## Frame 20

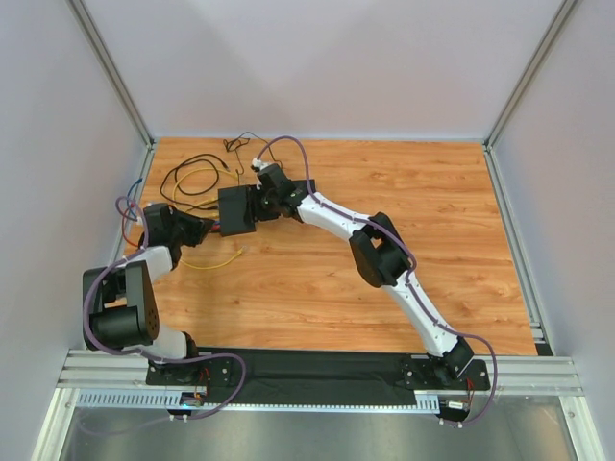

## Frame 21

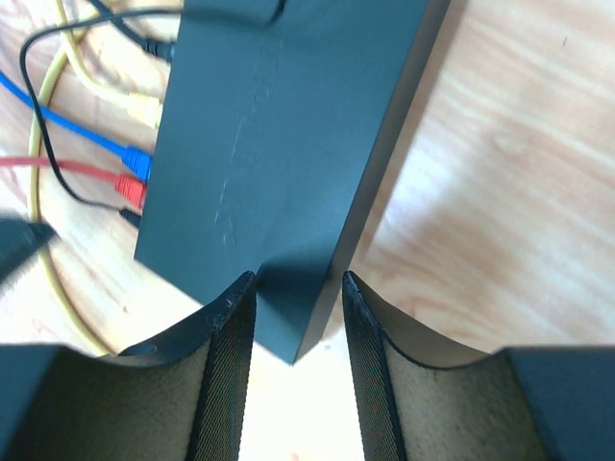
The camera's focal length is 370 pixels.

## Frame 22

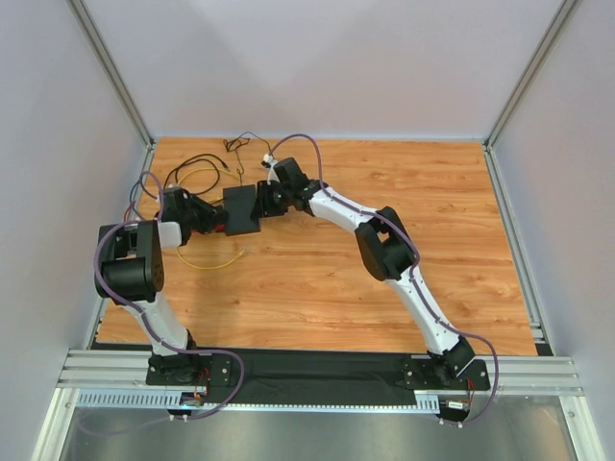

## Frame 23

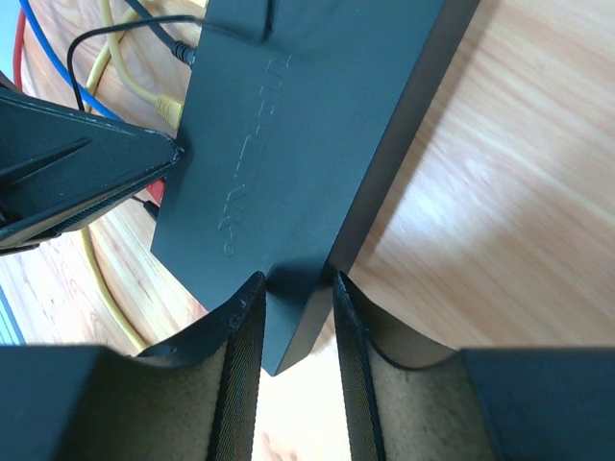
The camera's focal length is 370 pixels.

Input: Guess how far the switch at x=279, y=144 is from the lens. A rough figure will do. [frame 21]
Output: The switch at x=279, y=144 has a depth from the camera of 14 centimeters.
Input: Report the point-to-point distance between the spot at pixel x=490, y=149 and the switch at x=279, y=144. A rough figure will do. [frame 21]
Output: A straight line from the spot at pixel x=490, y=149 to the switch at x=279, y=144 would be 7 centimeters long.
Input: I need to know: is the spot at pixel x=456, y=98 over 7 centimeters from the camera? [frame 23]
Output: yes
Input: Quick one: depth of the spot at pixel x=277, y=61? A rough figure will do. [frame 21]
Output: Looking through the camera, the spot at pixel x=277, y=61 is about 13 centimeters away.
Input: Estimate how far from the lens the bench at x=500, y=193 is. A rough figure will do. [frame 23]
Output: The camera sees the bench at x=500, y=193 at a depth of 12 centimeters.
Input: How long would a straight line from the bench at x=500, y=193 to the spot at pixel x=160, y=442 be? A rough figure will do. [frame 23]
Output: A string stretched from the bench at x=500, y=193 to the spot at pixel x=160, y=442 would measure 11 centimeters.
